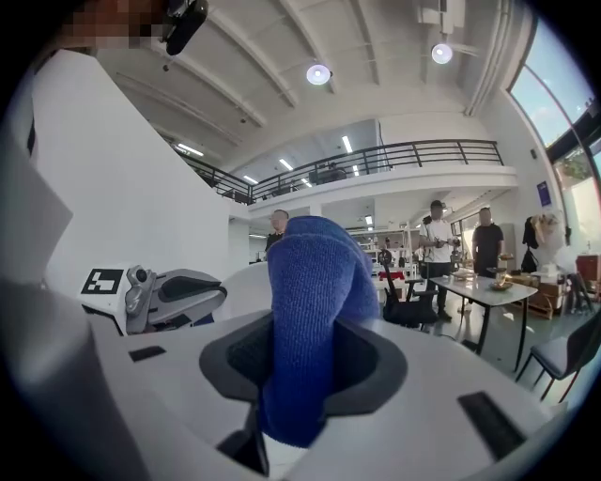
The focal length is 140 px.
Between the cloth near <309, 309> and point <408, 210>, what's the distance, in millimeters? About 5024 millimeters, straight-line.
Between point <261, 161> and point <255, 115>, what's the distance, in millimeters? About 2111 millimeters, straight-line.
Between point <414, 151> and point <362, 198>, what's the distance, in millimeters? About 1772 millimeters, straight-line.
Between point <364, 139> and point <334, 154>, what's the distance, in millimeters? About 1471 millimeters, straight-line.
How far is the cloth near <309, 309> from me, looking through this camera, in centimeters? 9.0 centimeters or so.
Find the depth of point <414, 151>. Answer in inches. Somewhere near 98.2 inches.
